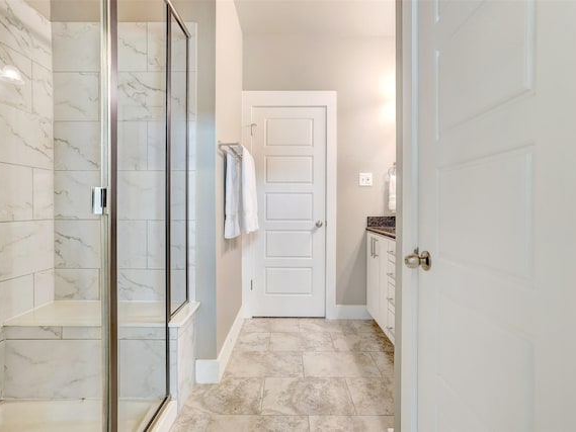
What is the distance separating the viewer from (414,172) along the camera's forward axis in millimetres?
1027

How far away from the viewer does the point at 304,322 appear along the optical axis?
278 cm

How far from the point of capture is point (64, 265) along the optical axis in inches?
69.1

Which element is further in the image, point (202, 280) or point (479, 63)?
point (202, 280)

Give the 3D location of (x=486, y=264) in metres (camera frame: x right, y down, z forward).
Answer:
(0.46, 0.11, 0.67)

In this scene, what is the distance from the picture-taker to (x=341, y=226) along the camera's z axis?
9.36 ft

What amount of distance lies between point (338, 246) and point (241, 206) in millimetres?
1119

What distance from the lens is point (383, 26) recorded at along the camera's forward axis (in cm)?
263

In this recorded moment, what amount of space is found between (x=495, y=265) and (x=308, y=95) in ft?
8.24

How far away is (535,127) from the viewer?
0.53m

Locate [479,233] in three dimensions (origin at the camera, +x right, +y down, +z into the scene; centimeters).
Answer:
(46, 4, 70)

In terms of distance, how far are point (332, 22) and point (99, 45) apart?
6.59 ft

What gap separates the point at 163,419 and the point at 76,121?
5.29ft

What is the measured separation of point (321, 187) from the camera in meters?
2.85

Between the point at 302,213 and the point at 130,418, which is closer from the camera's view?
the point at 130,418

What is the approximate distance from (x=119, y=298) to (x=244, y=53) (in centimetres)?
238

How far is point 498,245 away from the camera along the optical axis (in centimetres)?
63

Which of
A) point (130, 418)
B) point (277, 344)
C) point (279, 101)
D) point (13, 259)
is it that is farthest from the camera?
point (279, 101)

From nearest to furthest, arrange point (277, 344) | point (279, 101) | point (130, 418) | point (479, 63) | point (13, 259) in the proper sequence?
point (479, 63) → point (130, 418) → point (13, 259) → point (277, 344) → point (279, 101)

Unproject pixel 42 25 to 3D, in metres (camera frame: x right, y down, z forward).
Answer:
(-1.36, -1.05, 1.69)

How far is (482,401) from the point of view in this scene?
27.0 inches

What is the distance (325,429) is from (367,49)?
2.99 metres

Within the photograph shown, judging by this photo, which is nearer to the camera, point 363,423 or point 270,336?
point 363,423
